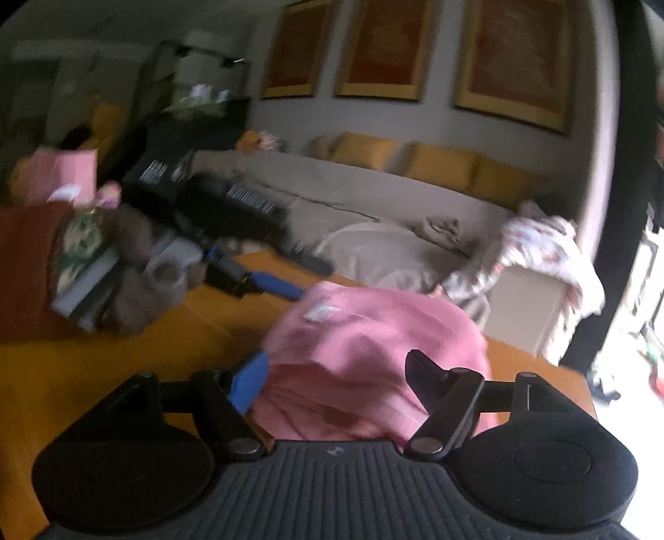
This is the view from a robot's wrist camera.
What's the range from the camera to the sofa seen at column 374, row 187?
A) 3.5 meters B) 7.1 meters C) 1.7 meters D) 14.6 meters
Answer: C) 1.7 meters
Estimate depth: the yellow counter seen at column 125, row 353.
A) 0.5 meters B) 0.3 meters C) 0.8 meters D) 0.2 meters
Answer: D) 0.2 meters
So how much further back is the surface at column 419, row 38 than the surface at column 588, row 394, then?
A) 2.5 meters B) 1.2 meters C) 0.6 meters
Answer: B) 1.2 meters
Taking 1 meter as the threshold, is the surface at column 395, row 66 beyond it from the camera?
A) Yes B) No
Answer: A) Yes
